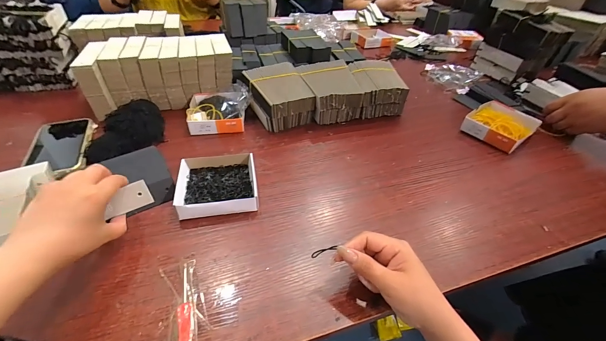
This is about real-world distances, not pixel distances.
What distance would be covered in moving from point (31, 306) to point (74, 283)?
34mm

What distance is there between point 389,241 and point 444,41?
35.12 inches

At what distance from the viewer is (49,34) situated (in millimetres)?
544

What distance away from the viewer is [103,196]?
0.922 ft

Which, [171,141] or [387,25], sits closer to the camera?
[171,141]

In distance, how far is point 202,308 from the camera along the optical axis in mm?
279

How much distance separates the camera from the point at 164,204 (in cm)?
37.5

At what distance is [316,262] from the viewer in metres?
0.32

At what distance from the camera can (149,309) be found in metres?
0.28

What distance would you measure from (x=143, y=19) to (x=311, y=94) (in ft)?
1.67

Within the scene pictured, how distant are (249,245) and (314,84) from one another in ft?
1.08

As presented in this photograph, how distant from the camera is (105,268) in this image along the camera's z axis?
306mm

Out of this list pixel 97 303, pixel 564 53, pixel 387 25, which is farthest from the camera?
pixel 387 25

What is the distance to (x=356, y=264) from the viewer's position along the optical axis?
26.3cm

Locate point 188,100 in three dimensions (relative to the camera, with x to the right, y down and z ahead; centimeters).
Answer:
(-23.8, -14.7, 57.2)

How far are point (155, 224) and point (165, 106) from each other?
30.5 centimetres

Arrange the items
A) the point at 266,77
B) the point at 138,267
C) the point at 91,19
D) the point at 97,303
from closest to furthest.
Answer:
the point at 97,303, the point at 138,267, the point at 266,77, the point at 91,19

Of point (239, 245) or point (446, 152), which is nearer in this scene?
point (239, 245)

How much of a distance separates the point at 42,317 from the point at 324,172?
1.194ft

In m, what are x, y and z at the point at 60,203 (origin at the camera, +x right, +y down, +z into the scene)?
(-0.229, 0.031, 0.258)

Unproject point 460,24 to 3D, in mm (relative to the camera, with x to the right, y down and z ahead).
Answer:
(600, -558, 1045)

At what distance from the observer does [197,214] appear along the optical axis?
353 mm

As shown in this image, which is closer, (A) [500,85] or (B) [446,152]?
(B) [446,152]
